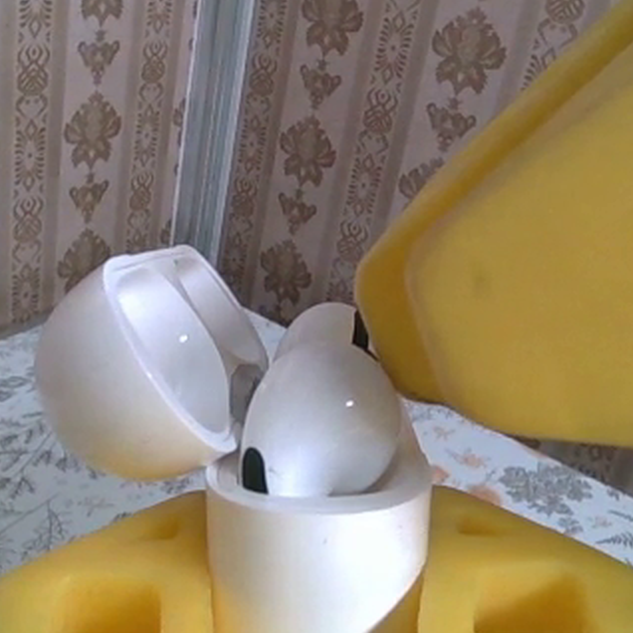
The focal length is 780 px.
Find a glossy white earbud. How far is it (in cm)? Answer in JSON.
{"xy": [325, 411], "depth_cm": 7.2}
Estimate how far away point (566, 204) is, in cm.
4.9
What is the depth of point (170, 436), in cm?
6.5
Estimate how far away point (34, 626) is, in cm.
7.0
